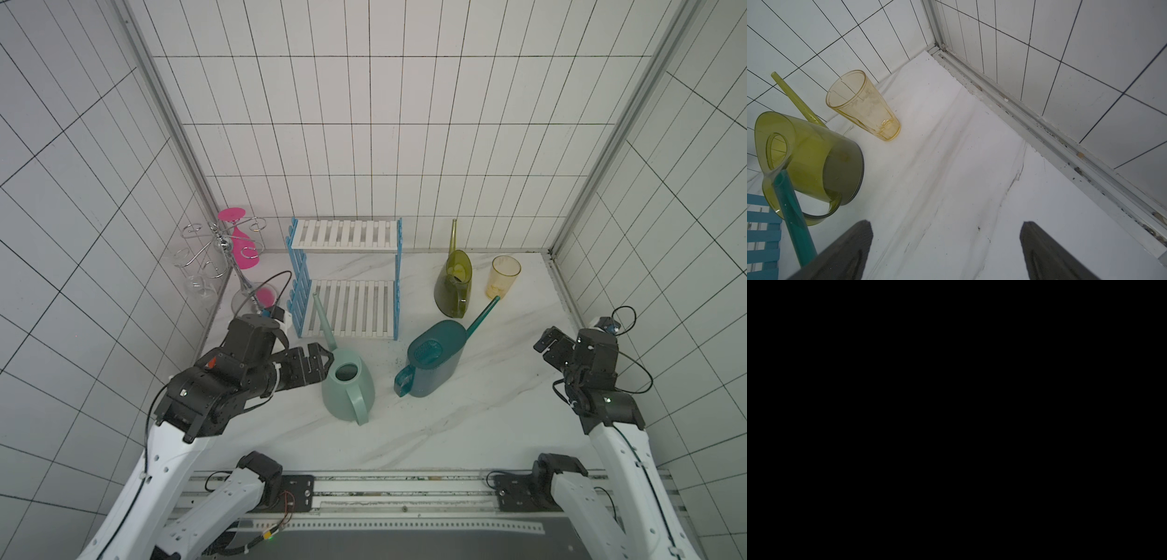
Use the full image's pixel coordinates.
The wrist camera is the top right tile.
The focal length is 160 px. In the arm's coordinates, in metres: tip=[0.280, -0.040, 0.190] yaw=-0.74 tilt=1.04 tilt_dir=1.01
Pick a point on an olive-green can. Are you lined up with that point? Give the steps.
Olive-green can: pixel (808, 155)
Where the gripper would land if lowered straight down: (982, 238)
Error right in the picture: about -0.268 m
Error up in the picture: about 0.111 m
Picture right, in the arm's axes = (cos(yaw), sin(yaw)) = (cos(-0.74), sin(-0.74)) = (0.738, -0.674)
Picture up, in the arm's axes = (-sin(yaw), cos(yaw)) = (0.674, 0.738)
Move = error right * picture right + error up * picture up = -0.268 * (0.738, -0.674) + 0.111 * (0.674, 0.738) = (-0.123, 0.263) m
Goal = tip + move = (0.280, -0.040) + (-0.123, 0.263) = (0.157, 0.223) m
Distance to move = sqrt((-0.123)^2 + 0.263^2) = 0.290 m
Lined up (within 0.02 m)? 0.290 >= 0.02, so no
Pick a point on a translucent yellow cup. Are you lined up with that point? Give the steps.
Translucent yellow cup: pixel (864, 106)
Where the gripper would land if lowered straight down: (982, 238)
Error right in the picture: about -0.173 m
Error up in the picture: about 0.186 m
Picture right, in the arm's axes = (cos(yaw), sin(yaw)) = (cos(-0.74), sin(-0.74)) = (0.738, -0.674)
Picture up, in the arm's axes = (-sin(yaw), cos(yaw)) = (0.674, 0.738)
Move = error right * picture right + error up * picture up = -0.173 * (0.738, -0.674) + 0.186 * (0.674, 0.738) = (-0.002, 0.254) m
Goal = tip + move = (0.280, -0.040) + (-0.002, 0.254) = (0.278, 0.214) m
Distance to move = sqrt((-0.002)^2 + 0.254^2) = 0.254 m
Lined up (within 0.02 m)? 0.254 >= 0.02, so no
